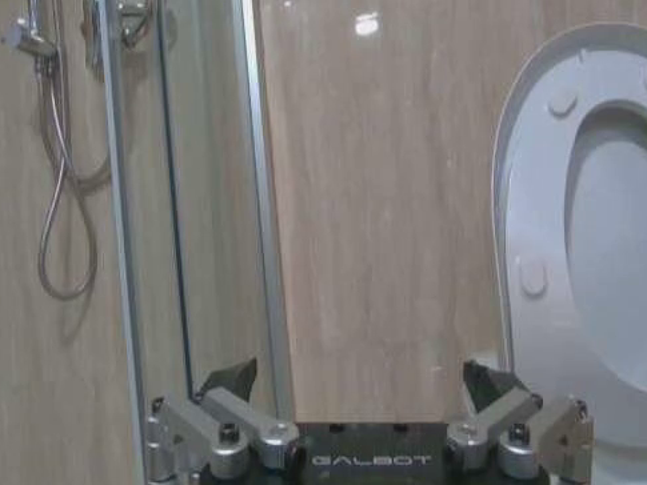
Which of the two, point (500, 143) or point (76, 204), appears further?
point (76, 204)

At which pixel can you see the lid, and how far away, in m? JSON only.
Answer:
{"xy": [640, 259], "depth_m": 0.591}

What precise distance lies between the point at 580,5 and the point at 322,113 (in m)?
0.564

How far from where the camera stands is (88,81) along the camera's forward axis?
1.058 metres

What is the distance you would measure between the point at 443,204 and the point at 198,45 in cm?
53.1

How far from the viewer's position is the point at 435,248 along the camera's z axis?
2.982 feet

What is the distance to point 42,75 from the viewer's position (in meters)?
1.042

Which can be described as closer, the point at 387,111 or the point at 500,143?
the point at 500,143

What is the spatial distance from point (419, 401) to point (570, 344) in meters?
0.418

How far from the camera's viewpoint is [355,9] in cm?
95.8

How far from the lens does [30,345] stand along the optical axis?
42.56 inches

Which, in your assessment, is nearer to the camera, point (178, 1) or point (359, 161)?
point (178, 1)

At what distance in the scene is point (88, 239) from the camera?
1052mm

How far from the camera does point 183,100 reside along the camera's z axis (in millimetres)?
659

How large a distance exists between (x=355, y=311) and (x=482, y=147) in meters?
0.374

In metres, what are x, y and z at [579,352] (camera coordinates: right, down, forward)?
(0.311, 0.101, 0.515)

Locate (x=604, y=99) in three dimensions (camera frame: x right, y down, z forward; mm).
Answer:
(404, -155, 604)

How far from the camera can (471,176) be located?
2.954 feet
